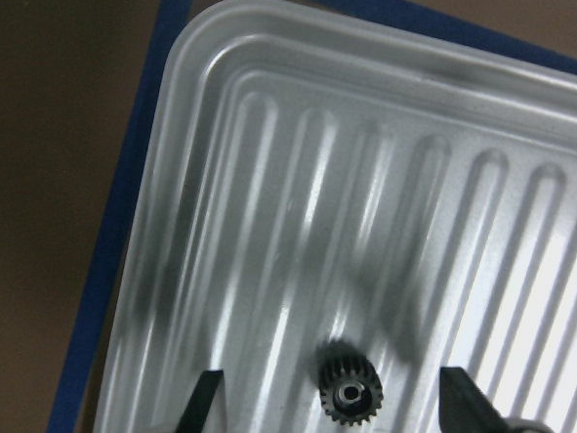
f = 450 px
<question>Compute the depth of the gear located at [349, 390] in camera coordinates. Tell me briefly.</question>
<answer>155 mm or so.</answer>
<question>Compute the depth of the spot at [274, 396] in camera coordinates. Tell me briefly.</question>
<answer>164 mm or so.</answer>
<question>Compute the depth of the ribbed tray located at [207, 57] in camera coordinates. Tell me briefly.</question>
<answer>147 mm or so.</answer>
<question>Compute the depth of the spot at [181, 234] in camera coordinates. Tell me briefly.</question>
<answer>158 mm or so.</answer>
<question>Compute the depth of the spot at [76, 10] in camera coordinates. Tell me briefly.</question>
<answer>152 mm or so.</answer>
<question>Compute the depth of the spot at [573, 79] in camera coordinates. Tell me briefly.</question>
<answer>147 mm or so.</answer>
